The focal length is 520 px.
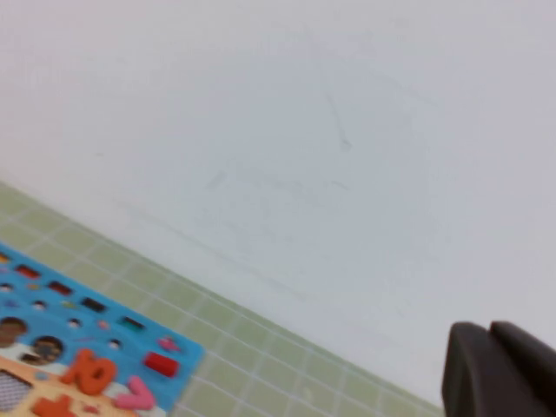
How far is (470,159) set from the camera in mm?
497

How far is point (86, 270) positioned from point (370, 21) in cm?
38.6

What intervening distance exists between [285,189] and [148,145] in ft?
0.52

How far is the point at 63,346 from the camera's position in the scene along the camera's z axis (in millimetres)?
478

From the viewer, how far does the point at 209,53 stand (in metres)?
0.52

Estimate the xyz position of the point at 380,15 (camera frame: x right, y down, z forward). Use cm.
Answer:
(9.8, -17.8, 47.0)

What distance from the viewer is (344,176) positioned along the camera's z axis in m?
0.54

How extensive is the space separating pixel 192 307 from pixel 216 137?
0.19m

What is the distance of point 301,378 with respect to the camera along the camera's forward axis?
56.6 cm

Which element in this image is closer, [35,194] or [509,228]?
[509,228]

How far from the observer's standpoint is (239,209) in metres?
0.58

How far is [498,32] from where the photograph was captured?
1.485 ft

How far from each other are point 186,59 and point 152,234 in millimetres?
210

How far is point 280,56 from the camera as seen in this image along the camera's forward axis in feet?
1.66

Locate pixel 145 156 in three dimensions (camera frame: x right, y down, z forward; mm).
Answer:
(-139, -65, 583)

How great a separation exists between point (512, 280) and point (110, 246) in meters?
0.44

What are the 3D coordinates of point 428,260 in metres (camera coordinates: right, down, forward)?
(0.164, 0.047, 0.547)

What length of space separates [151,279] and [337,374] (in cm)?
23.7

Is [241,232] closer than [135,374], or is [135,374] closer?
[135,374]

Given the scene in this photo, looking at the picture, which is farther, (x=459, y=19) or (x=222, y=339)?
(x=222, y=339)

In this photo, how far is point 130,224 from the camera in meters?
0.62
